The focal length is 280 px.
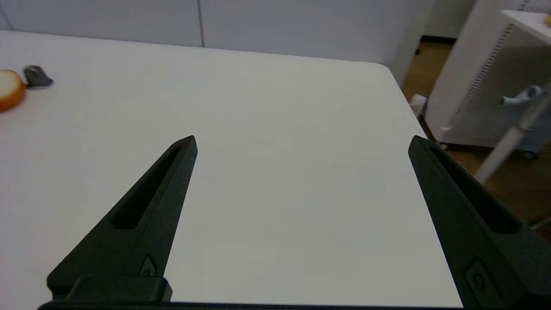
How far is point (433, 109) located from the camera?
1.598 metres

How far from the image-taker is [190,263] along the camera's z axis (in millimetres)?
229

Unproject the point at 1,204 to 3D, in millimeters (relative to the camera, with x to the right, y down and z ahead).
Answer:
(-255, 44, 257)

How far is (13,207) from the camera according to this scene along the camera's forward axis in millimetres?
256

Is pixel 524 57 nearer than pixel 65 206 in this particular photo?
No

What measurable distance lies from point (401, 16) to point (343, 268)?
513 mm

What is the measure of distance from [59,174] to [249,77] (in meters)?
0.325

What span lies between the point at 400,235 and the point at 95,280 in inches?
10.36

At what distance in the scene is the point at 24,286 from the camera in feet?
0.673

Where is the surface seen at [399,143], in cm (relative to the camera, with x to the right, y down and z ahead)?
(16.8, -1.9, 37.8)

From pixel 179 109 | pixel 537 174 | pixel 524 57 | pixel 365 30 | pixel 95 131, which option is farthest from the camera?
pixel 537 174

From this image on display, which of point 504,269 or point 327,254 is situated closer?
point 504,269

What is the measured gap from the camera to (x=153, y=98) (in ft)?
1.392

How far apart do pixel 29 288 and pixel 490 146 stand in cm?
180.9

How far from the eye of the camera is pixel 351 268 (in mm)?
237

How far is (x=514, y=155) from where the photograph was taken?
1493 millimetres

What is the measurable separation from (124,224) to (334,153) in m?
0.295

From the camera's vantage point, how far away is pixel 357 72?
1.836 ft

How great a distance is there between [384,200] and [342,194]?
0.046 meters

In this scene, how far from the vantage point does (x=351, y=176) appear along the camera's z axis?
1.053ft

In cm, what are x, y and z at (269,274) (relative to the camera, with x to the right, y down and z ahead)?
(-0.5, 9.7, 22.7)

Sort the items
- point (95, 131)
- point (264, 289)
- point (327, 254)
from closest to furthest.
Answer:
point (264, 289), point (327, 254), point (95, 131)

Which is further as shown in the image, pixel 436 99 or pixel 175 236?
pixel 436 99
